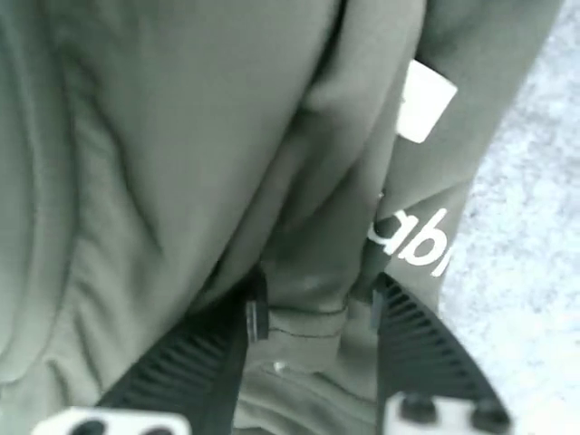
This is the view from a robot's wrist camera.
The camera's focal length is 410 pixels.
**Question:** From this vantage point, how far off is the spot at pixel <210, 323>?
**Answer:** about 0.105 m

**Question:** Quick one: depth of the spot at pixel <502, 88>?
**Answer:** about 0.097 m

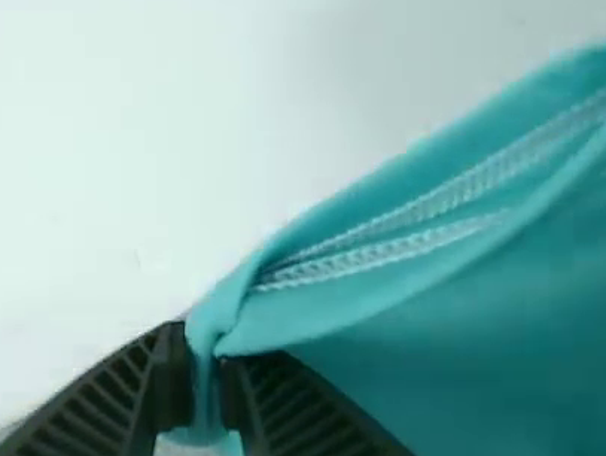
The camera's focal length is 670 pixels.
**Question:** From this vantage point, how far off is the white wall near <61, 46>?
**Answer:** about 0.280 m

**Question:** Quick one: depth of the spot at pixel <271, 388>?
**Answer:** about 0.112 m

